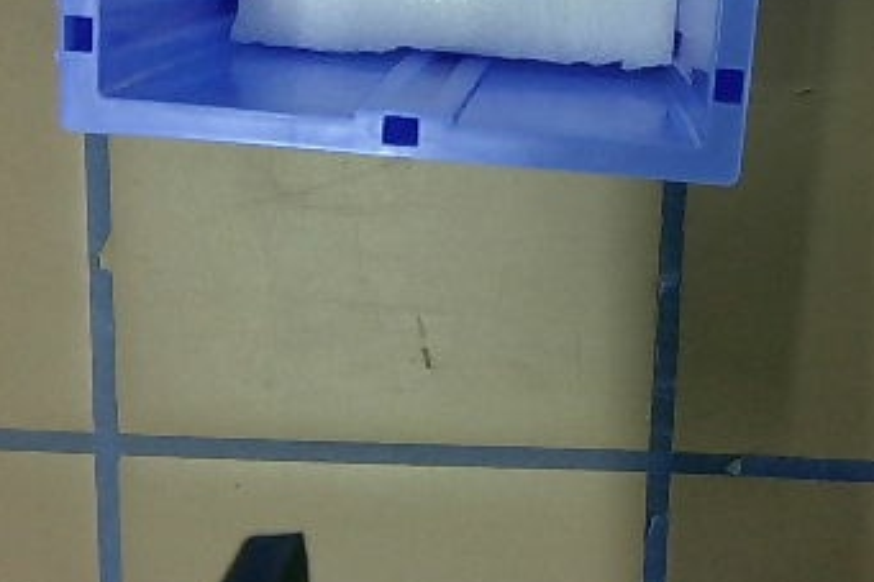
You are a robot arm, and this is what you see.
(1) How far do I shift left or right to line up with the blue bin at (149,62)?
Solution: left by 5.9 in
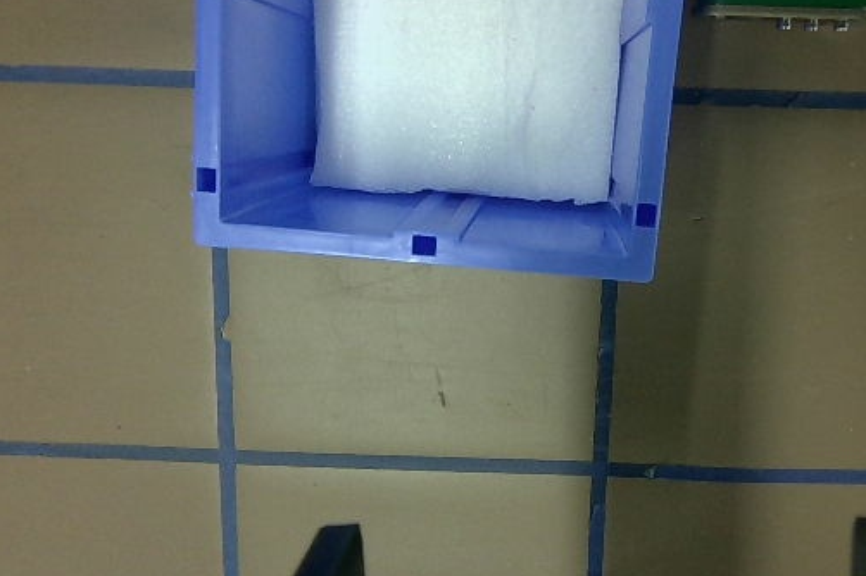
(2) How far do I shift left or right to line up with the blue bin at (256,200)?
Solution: left by 5.9 in
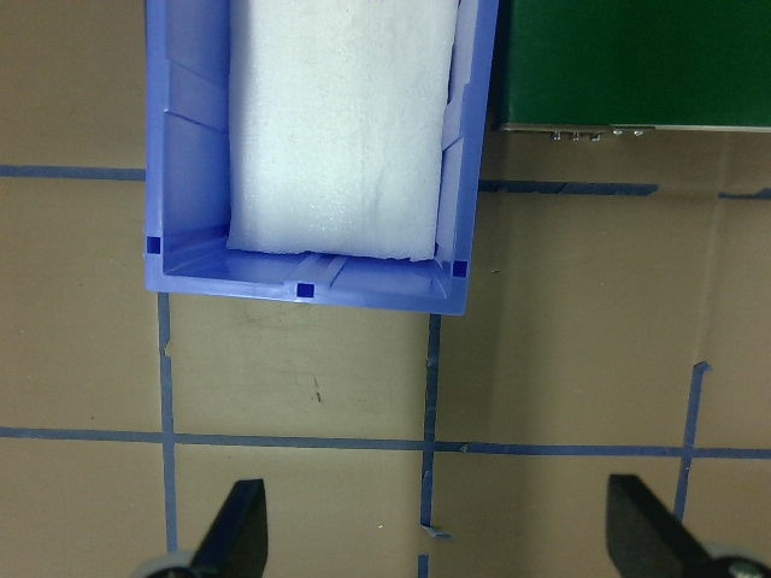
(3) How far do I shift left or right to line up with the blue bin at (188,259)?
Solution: left by 6.0 in
